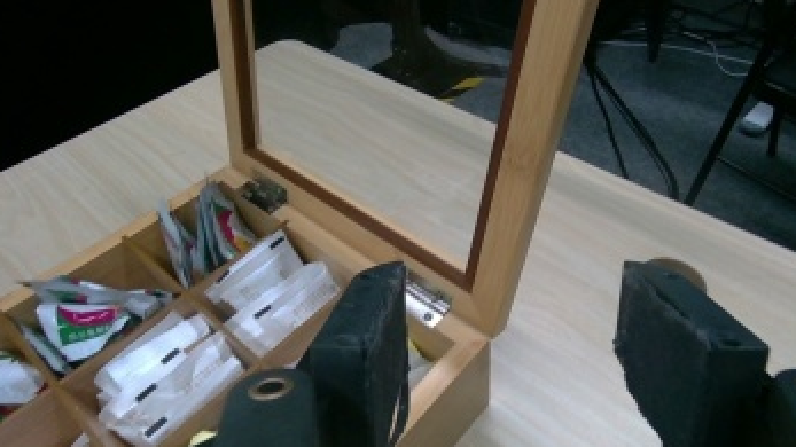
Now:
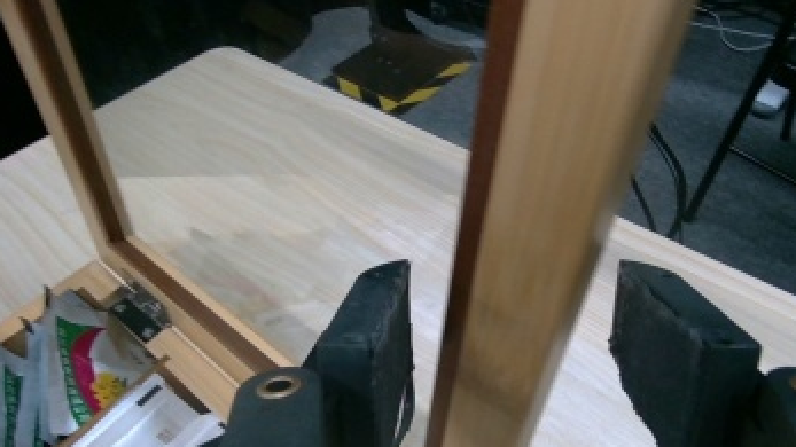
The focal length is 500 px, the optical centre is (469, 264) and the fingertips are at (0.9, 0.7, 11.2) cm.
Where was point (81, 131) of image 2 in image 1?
[244, 66]
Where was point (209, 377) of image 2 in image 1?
[320, 234]
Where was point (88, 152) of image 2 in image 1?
[246, 82]
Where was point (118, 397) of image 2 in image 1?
[252, 245]
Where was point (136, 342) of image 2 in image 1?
[263, 216]
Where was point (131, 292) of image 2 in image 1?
[256, 185]
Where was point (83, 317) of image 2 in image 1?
[222, 201]
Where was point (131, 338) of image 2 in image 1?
[259, 213]
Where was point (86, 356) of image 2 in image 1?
[225, 224]
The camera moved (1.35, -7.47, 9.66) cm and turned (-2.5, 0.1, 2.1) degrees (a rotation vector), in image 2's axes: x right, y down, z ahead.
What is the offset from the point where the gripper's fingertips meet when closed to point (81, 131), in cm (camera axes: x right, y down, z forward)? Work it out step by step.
Match in image 1: (244, 66)
Lens distortion: small
Corrected for the turn = (244, 66) rotated by (2.5, -0.1, -2.1) degrees = (231, 49)
Shift in x = 231 − 81 = 150 px
Pixels from centre = 231 − 469 = -238 px
Depth = (focal length × move right − pixels from centre × move ahead) / shift = (500 × 1.35 − (-238) × 9.66) / 150 = (675 − (-2299.08)) / 150 = 2974.08 / 150 = 19.8 cm
Right of the camera ≈ -15.5 cm
Down from the camera ≈ -5.4 cm
From the fingertips = (right, down, depth) − fingertips = (-15.5, -5.4, 19.8) − (0.9, 0.7, 11.2) = (-16.4, -6.1, 8.6) cm
Would the fingertips close on that exact spot? no
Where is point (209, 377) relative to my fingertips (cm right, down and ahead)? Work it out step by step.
Match in image 1: (320, 234)
Lens distortion: small
Corrected for the turn = (320, 234) rotated by (2.5, -0.1, -2.1) degrees = (317, 218)
Shift in y = 218 − 377 = -159 px
Pixels from centre = 218 − 264 = -46 px
Depth = (focal length × move down − pixels from centre × move ahead) / shift = (500 × (-7.47) − (-46) × 9.66) / (-159) = (-3735 − (-444.36)) / (-159) = -3290.64 / (-159) = 20.7 cm
Right of the camera = (x − centre x) × depth / focal length = (209 − 469) × 20.7 / 500 = -10.8 cm
Down from the camera = (y − centre y) × depth / focal length = (377 − 264) × 20.7 / 500 = 4.7 cm
From the fingertips = (right, down, depth) − fingertips = (-10.8, 4.7, 20.7) − (0.9, 0.7, 11.2) = (-11.7, 4.0, 9.5) cm
Would the fingertips close on that exact spot? no
